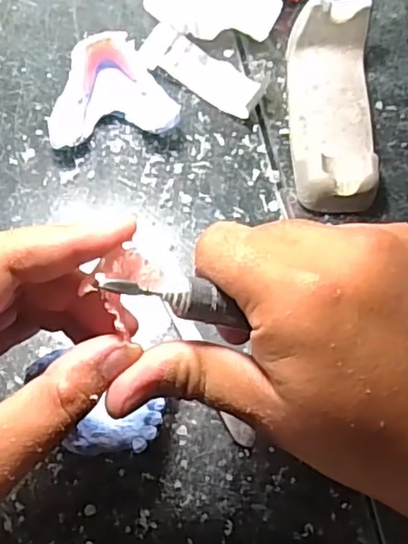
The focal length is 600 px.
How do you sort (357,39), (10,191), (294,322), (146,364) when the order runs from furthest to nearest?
(357,39) → (10,191) → (146,364) → (294,322)

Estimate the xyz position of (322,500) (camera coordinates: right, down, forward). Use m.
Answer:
(0.059, 0.115, 0.297)

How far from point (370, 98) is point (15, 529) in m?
0.326

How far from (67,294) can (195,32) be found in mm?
233

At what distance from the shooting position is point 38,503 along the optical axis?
281 millimetres

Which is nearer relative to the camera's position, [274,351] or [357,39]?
[274,351]

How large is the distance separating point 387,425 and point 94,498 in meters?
0.155

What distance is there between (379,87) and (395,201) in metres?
0.082

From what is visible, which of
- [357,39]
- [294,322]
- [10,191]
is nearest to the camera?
[294,322]

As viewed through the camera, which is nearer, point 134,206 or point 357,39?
point 134,206

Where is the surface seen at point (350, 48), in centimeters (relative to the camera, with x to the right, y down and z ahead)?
(8.9, -13.6, 39.4)

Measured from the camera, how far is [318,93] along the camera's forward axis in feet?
1.264

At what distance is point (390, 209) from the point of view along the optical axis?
372mm

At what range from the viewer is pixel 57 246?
0.673 ft

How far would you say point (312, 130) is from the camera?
0.375 metres

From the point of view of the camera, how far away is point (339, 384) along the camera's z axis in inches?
7.85

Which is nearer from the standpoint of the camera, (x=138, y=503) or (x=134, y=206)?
(x=138, y=503)

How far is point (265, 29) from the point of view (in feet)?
1.303

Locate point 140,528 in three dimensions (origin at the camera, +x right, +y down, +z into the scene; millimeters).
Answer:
(-31, 126, 282)

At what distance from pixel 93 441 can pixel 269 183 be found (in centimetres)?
18.6

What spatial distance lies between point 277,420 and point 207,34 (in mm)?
268

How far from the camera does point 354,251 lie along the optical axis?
0.209 metres

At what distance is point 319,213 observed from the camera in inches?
14.34
